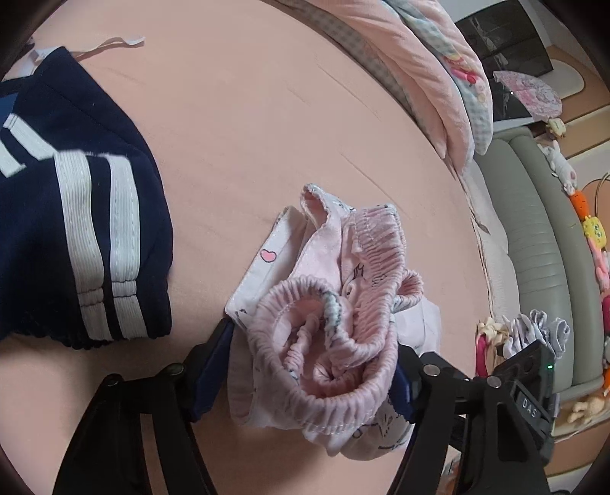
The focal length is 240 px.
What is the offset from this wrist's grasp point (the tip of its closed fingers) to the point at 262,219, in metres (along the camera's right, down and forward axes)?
(-0.024, -0.059, 0.008)

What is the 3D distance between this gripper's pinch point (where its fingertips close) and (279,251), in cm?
4.2

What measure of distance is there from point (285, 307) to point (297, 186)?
104 mm

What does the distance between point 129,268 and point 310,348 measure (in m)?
0.070

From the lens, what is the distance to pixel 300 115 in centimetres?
19.7

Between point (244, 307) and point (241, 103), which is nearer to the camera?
point (244, 307)

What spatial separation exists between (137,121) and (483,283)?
2.490 feet

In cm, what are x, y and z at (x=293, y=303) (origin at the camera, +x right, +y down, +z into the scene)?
(-0.4, 1.7, 8.9)

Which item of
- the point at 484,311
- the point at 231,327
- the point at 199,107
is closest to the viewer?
the point at 231,327

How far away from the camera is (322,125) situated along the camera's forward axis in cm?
21.2

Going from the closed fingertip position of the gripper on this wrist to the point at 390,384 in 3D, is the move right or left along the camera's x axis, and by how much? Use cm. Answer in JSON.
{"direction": "right", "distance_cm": 3.1}

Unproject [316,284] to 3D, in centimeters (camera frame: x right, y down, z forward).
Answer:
(0.5, 1.0, 8.8)

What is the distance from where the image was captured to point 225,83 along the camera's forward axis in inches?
5.92

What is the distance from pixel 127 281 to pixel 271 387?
2.44 inches

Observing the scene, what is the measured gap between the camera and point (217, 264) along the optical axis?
0.114 metres

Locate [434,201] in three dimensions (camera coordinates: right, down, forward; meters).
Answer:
(0.238, -0.103, 0.368)

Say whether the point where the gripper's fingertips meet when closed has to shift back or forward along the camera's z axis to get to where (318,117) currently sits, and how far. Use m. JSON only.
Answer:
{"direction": "forward", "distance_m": 0.083}

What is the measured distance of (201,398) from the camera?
66mm

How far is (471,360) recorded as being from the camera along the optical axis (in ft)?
1.057

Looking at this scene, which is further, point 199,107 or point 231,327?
point 199,107

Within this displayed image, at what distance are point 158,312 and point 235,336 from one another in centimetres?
3.9

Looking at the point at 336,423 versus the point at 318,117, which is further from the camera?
the point at 318,117

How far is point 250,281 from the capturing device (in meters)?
0.120

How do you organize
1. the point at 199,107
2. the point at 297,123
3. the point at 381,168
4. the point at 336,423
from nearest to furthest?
the point at 336,423 → the point at 199,107 → the point at 297,123 → the point at 381,168

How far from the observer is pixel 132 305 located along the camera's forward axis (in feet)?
0.219

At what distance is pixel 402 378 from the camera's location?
7.1cm

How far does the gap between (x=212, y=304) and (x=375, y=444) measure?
0.370 ft
